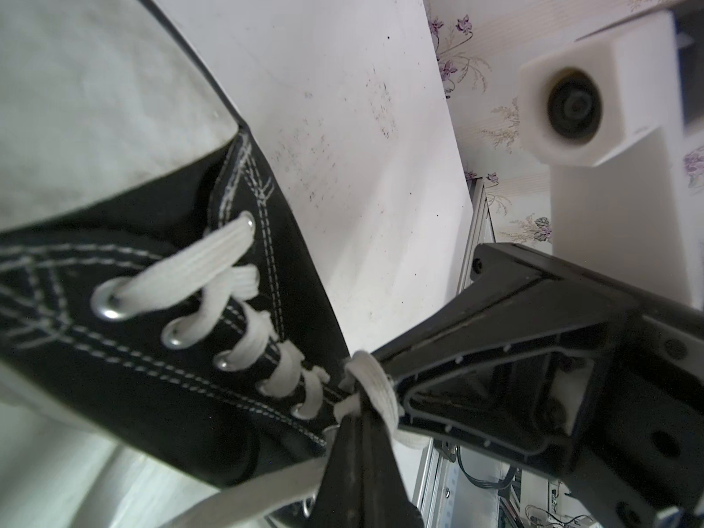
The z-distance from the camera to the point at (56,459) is 8.5 centimeters.
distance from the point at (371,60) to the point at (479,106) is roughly 30.9 centimeters
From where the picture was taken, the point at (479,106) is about 44.9 centimeters away.
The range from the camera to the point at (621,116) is 7.5 centimeters.
